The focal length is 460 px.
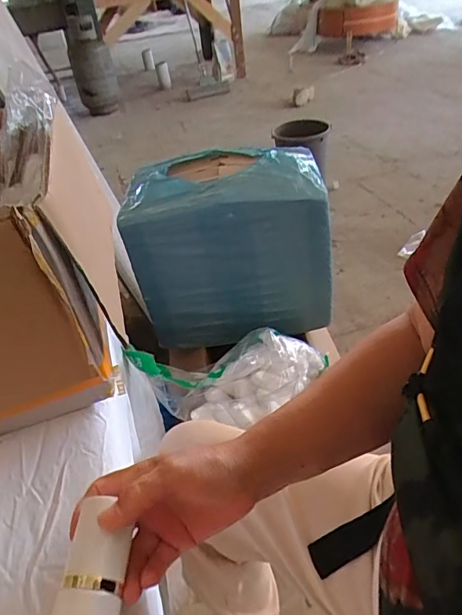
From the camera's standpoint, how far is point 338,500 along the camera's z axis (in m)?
0.493

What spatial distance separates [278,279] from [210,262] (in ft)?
0.509

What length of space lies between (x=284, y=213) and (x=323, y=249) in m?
0.127

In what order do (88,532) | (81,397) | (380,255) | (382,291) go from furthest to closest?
(380,255) > (382,291) > (81,397) > (88,532)

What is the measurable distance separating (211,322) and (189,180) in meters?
0.319

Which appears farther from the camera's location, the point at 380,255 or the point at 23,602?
the point at 380,255

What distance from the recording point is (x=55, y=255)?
0.376 metres

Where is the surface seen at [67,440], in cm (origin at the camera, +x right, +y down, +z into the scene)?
(-15.4, 12.6, 43.7)

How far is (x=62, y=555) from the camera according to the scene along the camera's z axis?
361 mm

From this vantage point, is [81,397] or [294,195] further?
[294,195]

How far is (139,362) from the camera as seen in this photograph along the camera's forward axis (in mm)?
768

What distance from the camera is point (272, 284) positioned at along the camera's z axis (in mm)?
1012

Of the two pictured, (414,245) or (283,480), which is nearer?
(283,480)

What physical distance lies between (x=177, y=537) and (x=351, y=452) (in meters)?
0.155

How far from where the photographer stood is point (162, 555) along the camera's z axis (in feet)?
1.124

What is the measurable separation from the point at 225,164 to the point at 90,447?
0.772m

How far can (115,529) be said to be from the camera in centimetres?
31.1

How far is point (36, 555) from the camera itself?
361 mm

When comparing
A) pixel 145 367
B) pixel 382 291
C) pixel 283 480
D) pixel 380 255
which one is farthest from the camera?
pixel 380 255

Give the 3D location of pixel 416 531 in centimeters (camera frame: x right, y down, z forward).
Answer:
(10.4, 12.6, 26.1)

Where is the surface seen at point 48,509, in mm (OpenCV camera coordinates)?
(-154, 171, 392)

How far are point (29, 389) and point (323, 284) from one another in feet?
2.358

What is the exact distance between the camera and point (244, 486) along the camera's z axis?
347mm
